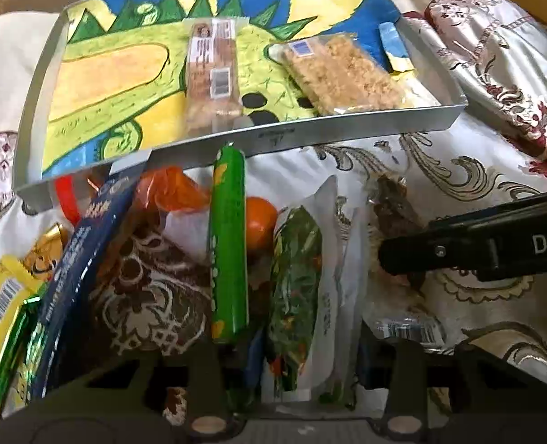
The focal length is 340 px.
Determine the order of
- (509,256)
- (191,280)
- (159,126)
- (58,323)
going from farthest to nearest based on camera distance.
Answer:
(159,126) → (191,280) → (58,323) → (509,256)

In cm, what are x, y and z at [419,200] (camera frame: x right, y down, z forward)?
(9.8, -1.6, 21.1)

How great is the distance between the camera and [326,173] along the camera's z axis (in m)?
0.221

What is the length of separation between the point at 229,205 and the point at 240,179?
0.055 ft

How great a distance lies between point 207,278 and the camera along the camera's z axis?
171 millimetres

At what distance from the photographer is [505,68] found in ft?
0.831

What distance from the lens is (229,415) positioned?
0.199 ft

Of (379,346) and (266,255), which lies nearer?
(379,346)

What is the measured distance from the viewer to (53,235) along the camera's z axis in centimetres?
17.9

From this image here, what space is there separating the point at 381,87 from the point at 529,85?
17.0 cm

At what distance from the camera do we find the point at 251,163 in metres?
0.224

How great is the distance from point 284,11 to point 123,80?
18.6 cm

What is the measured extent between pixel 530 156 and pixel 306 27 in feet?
0.828

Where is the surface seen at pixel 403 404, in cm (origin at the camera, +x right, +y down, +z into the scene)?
(2.8, 4.0, 6.0)

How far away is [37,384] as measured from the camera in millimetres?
106

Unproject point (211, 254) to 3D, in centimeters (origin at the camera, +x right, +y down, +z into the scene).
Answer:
(-3.0, 1.5, 16.0)

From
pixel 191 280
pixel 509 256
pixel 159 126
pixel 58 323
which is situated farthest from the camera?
pixel 159 126

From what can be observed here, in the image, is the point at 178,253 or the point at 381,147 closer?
the point at 178,253

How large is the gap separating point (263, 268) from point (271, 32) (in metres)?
0.245

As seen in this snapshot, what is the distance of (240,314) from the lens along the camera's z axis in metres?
0.144

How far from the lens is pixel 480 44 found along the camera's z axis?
26.9 centimetres

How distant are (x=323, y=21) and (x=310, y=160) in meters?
0.198
